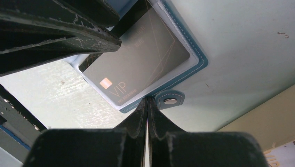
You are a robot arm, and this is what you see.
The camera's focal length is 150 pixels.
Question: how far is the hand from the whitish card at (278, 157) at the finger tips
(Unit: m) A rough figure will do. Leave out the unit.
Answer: 0.13

